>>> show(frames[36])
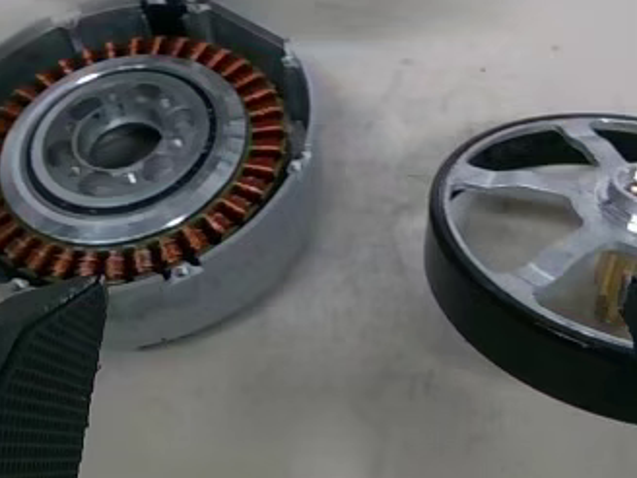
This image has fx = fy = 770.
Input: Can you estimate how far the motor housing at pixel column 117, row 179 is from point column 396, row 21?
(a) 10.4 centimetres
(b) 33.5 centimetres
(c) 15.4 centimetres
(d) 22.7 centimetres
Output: a
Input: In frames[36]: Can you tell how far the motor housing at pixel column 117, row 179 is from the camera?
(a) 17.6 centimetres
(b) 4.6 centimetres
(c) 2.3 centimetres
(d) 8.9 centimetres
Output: a
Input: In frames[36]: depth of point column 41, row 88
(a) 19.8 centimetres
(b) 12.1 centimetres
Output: a
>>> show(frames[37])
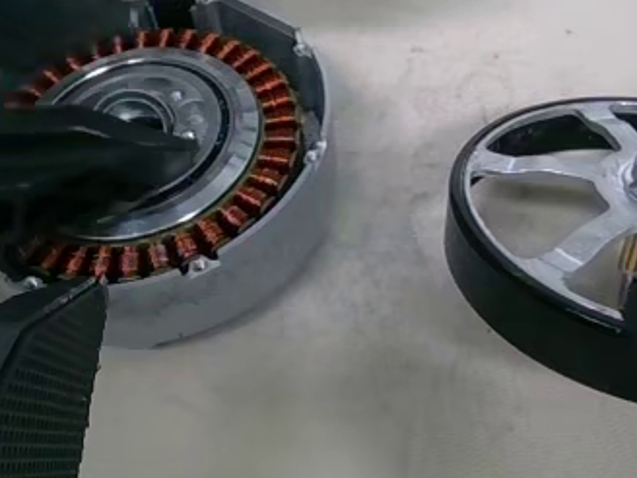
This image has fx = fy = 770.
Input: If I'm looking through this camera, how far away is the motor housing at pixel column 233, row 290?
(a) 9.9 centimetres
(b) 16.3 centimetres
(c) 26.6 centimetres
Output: b
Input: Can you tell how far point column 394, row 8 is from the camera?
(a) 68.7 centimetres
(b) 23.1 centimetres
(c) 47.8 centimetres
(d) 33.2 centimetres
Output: b
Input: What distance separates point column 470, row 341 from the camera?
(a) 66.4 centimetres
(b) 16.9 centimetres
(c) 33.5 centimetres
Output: b
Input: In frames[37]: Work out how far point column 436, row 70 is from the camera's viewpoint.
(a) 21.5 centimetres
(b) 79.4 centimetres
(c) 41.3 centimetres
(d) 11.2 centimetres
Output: a
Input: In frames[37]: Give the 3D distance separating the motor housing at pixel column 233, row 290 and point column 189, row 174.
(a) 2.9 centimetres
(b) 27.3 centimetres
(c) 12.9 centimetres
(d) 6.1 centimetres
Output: a
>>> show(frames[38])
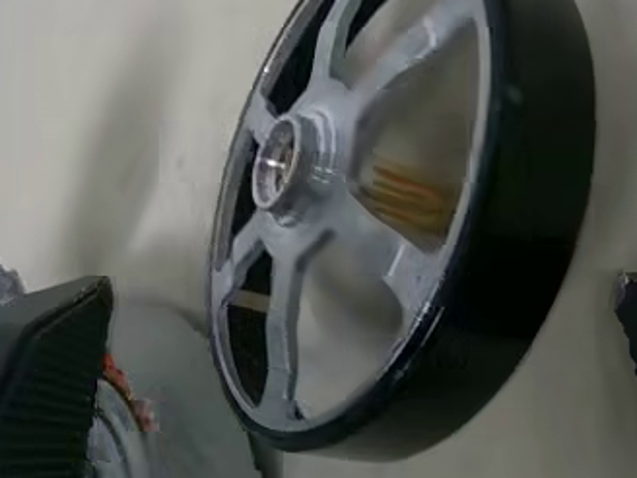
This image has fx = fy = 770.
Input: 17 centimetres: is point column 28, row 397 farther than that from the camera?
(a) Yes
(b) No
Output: b
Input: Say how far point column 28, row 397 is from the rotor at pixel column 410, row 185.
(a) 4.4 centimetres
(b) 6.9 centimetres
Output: b
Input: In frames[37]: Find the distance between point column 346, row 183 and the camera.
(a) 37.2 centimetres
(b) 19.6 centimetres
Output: b
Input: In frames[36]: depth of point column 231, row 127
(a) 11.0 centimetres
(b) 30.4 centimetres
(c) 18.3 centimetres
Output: c
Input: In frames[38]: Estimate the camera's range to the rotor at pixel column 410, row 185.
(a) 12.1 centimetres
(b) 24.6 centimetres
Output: a
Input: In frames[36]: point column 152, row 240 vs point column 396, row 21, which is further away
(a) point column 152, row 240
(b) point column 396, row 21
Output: b
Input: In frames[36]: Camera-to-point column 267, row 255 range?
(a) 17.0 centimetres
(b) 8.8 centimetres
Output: a
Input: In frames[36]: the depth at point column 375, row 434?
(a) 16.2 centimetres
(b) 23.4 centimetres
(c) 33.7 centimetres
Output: a
